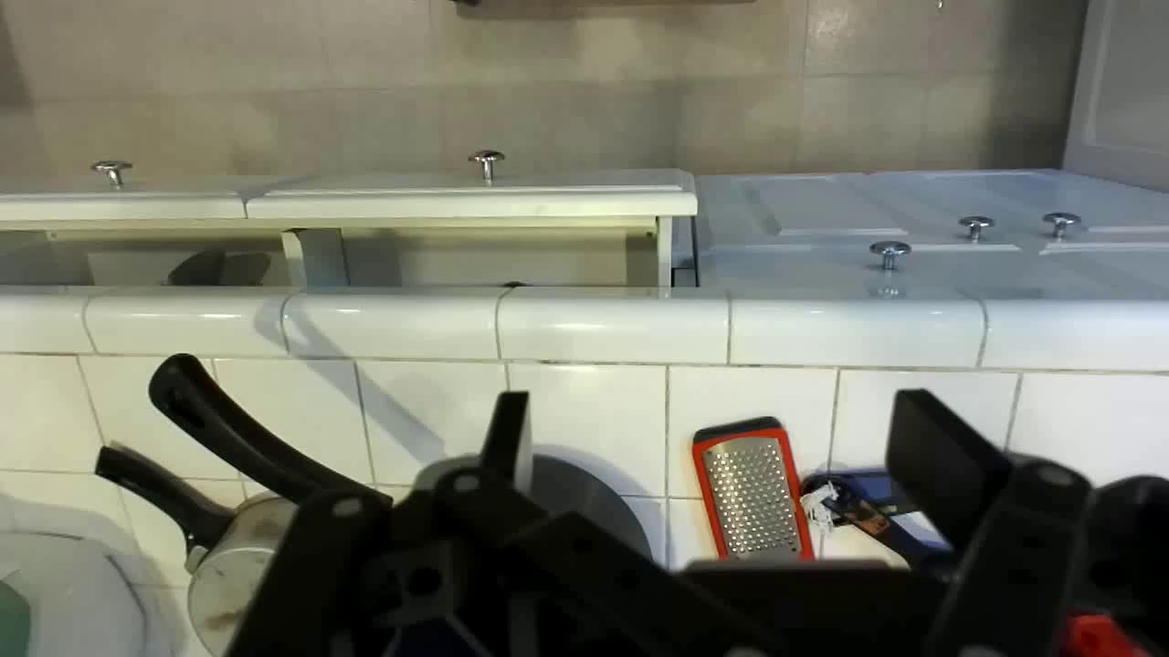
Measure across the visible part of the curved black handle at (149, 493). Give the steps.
Real span ~ 11.5 cm
Edges: (97, 461), (220, 538)
Apparent span = sqrt((220 - 97)**2 + (538 - 461)**2) = 145 px
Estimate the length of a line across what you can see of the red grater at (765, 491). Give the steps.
Real span ~ 6.7 cm
Edges: (705, 505), (799, 484)
Apparent span = sqrt((799 - 705)**2 + (505 - 484)**2) = 96 px
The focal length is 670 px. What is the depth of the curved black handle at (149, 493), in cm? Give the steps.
Distance from the camera = focal length * real span / apparent span = 670 * 11.5 / 145 = 53.1 cm
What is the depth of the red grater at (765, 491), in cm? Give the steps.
Distance from the camera = focal length * real span / apparent span = 670 * 6.7 / 96 = 46.8 cm
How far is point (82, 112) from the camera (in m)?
1.496
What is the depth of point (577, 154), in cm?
140.3
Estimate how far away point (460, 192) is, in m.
0.491
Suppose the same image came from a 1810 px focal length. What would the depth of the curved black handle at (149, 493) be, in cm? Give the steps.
Distance from the camera = focal length * real span / apparent span = 1810 * 11.5 / 145 = 143.6 cm
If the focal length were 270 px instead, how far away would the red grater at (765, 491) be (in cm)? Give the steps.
Distance from the camera = focal length * real span / apparent span = 270 * 6.7 / 96 = 18.8 cm
